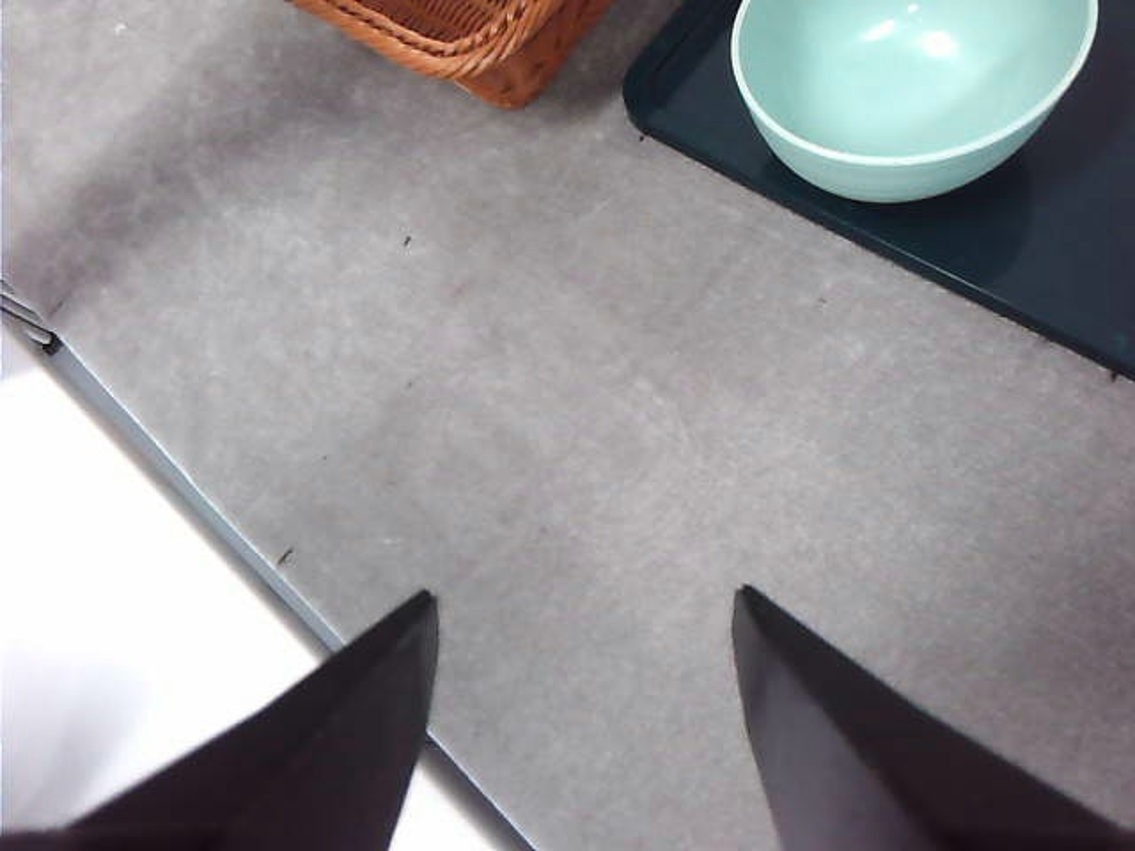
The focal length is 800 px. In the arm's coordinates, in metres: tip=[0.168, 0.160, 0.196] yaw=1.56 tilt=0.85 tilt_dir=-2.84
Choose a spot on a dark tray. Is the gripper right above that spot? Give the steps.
Dark tray: at (1034, 240)
Going straight down, the gripper lands at: (745, 711)
Gap right in the picture ≈ 0.120 m
Gap up in the picture ≈ 0.164 m
Picture right, in the arm's axes = (cos(yaw), sin(yaw)) = (cos(1.56), sin(1.56)) = (0.011, 1.000)
Picture up, in the arm's axes = (-sin(yaw), cos(yaw)) = (-1.000, 0.011)
Move = gap right · picture right + gap up · picture up = 0.120 · (0.011, 1.000) + 0.164 · (-1.000, 0.011) = (-0.163, 0.122) m
Goal = tip + move = (0.168, 0.160) + (-0.163, 0.122) = (0.005, 0.282) m
Distance to move = √((-0.163)² + 0.122²) = 0.204 m
Lined up (within 0.02 m)? 0.204 ≥ 0.02, so no
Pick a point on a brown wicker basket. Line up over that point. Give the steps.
Brown wicker basket: at (502, 48)
Going straight down, the gripper lands at: (745, 711)
Gap right in the picture ≈ -0.070 m
Gap up in the picture ≈ 0.254 m
Picture right, in the arm's axes = (cos(yaw), sin(yaw)) = (cos(1.56), sin(1.56)) = (0.011, 1.000)
Picture up, in the arm's axes = (-sin(yaw), cos(yaw)) = (-1.000, 0.011)
Move = gap right · picture right + gap up · picture up = -0.070 · (0.011, 1.000) + 0.254 · (-1.000, 0.011) = (-0.255, -0.067) m
Goal = tip + move = (0.168, 0.160) + (-0.255, -0.067) = (-0.087, 0.093) m
Distance to move = √((-0.255)² + (-0.067)²) = 0.264 m
Lined up to begin with (within 0.02 m)? 0.264 ≥ 0.02, so no
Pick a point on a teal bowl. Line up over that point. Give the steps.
Teal bowl: at (884, 98)
Going straight down, the gripper lands at: (745, 711)
Gap right in the picture ≈ 0.077 m
Gap up in the picture ≈ 0.241 m
Picture right, in the arm's axes = (cos(yaw), sin(yaw)) = (cos(1.56), sin(1.56)) = (0.011, 1.000)
Picture up, in the arm's axes = (-sin(yaw), cos(yaw)) = (-1.000, 0.011)
Move = gap right · picture right + gap up · picture up = 0.077 · (0.011, 1.000) + 0.241 · (-1.000, 0.011) = (-0.240, 0.080) m
Goal = tip + move = (0.168, 0.160) + (-0.240, 0.080) = (-0.072, 0.240) m
Distance to move = √((-0.240)² + 0.080²) = 0.253 m
Lined up to begin with (within 0.02 m)? 0.253 ≥ 0.02, so no
